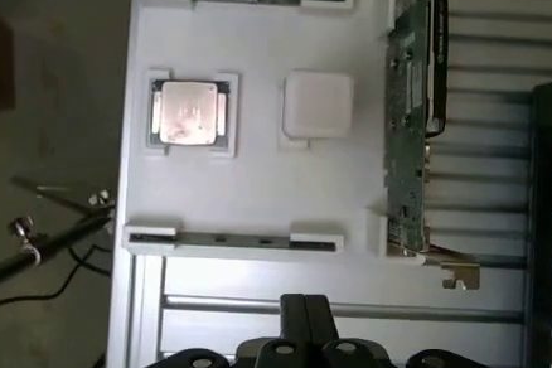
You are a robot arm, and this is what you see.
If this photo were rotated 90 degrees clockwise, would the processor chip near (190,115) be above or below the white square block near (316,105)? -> above
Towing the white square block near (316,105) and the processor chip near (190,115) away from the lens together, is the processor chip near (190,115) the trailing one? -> no
